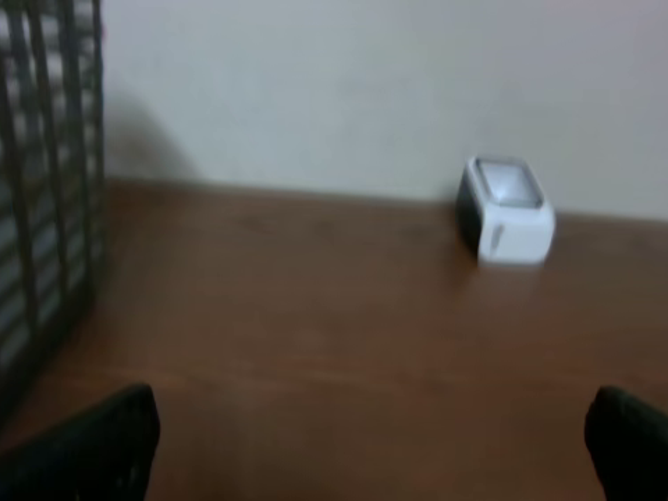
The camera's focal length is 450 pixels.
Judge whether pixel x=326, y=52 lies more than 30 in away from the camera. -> no
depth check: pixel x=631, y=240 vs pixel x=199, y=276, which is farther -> pixel x=631, y=240
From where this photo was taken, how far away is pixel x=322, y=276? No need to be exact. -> 18 in
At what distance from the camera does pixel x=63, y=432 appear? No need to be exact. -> 3 in
